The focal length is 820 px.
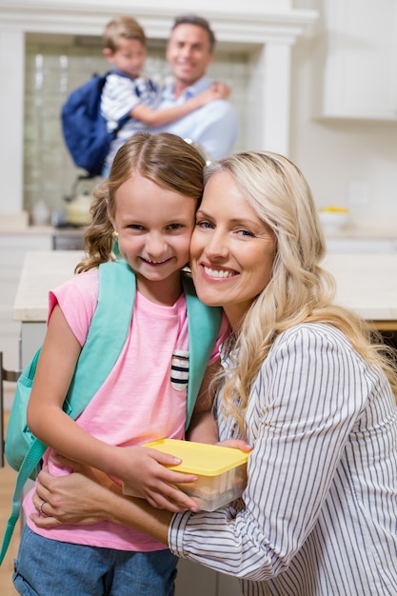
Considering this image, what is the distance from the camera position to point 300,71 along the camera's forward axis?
5.06 metres

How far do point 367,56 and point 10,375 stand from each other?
12.3ft

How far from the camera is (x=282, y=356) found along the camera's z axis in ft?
3.94

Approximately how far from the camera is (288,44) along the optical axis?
469 centimetres

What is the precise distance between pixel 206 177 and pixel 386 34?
13.0ft

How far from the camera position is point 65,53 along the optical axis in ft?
16.2

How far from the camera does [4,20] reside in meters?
4.42

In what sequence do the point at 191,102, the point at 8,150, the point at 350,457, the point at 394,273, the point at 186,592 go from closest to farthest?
the point at 350,457 → the point at 186,592 → the point at 394,273 → the point at 191,102 → the point at 8,150

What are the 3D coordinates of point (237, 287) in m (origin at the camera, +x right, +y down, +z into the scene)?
(0.06, -0.02, 1.29)

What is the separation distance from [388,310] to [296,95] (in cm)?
353

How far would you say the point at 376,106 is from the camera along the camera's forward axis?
4.88m

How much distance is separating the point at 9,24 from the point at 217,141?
168 cm

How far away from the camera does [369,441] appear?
48.7 inches

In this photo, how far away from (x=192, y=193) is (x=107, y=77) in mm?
2814

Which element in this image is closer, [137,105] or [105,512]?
[105,512]

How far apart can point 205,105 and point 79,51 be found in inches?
60.1

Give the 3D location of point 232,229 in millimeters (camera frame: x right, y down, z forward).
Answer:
(54, -107, 1289)

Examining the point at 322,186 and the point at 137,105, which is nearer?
the point at 137,105

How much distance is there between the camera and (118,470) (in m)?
1.21

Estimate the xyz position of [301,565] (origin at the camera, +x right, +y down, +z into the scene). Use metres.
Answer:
(0.16, 0.43, 1.31)

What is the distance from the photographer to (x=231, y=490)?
122 centimetres

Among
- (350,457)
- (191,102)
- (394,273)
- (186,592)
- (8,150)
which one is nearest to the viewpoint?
(350,457)

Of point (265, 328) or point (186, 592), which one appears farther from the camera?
point (186, 592)
